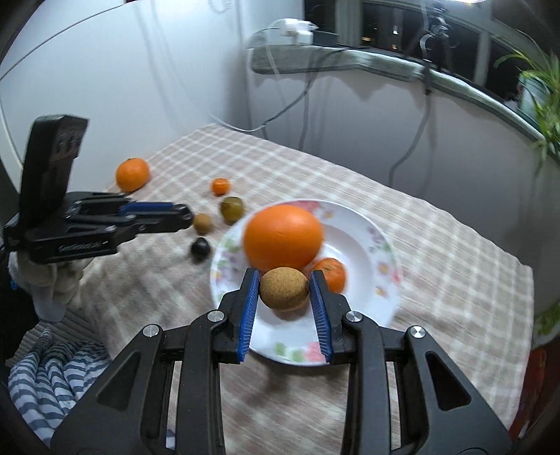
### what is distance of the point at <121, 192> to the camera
13.3 inches.

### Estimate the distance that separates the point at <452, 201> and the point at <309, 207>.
14.6 inches.

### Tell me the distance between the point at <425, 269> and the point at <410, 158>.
11.3 inches.

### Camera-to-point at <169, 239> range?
10.2 inches.

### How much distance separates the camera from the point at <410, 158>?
15.5 inches.

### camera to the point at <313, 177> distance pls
13.2 inches.

